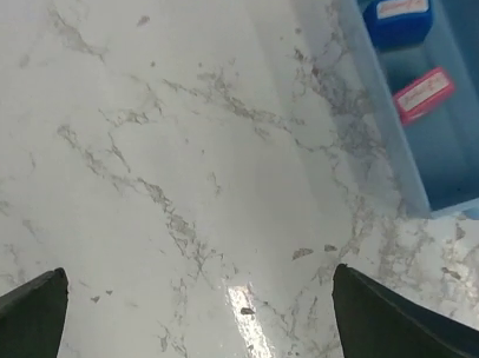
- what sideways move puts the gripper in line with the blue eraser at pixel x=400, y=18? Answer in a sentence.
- Relative to the jaws, the side-to-side position of the blue eraser at pixel x=400, y=18 is 0.127 m to the right.
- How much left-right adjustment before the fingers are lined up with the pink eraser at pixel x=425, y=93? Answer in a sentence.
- I need to move sideways to line up with the pink eraser at pixel x=425, y=93, and the move is 0.140 m to the right.
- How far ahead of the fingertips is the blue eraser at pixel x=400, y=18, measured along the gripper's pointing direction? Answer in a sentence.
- In the pointing direction, the distance still to close between the jaws and the blue eraser at pixel x=400, y=18 is 0.204 m.
